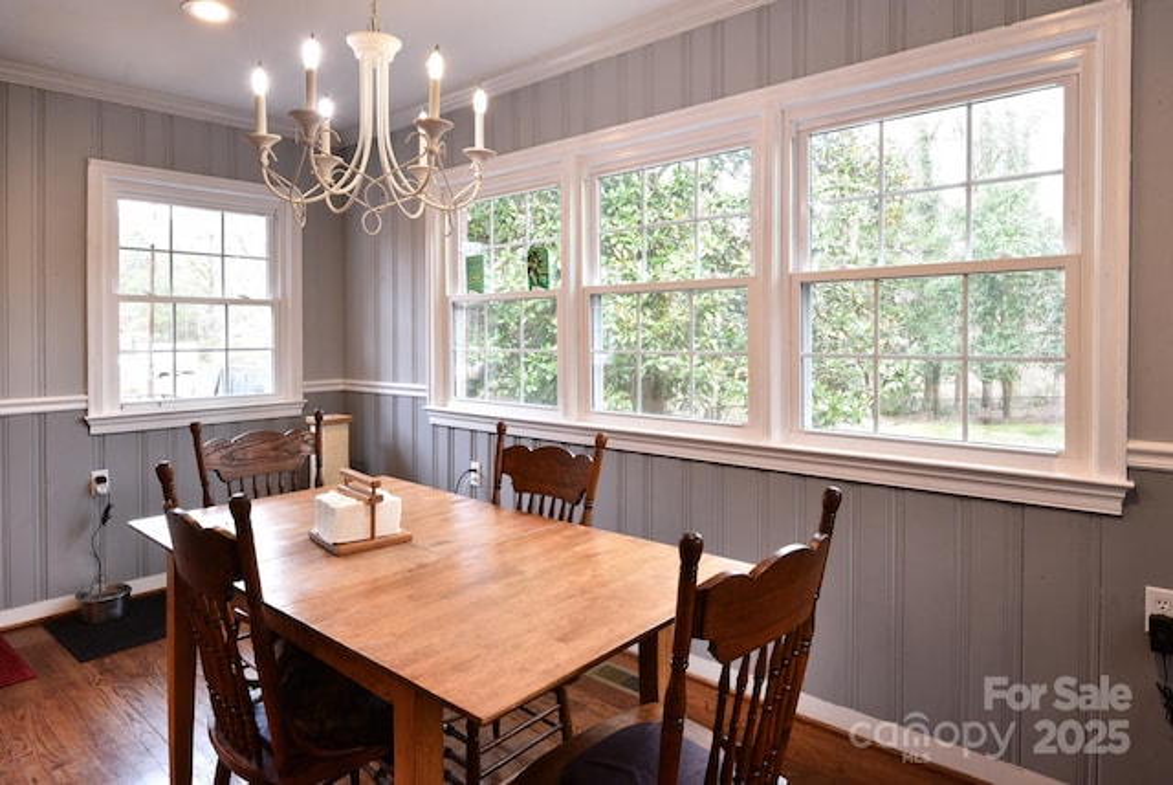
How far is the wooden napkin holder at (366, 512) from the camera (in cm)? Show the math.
Edges: (309, 534), (411, 535)
Real span ≈ 27.5 cm
Span in pixels = √((411 - 309)² + (535 - 534)²) = 102 px
Focal length ≈ 700 px
Distance from the camera = focal length · real span / span in pixels = 700 · 27.5 / 102 = 188.7 cm
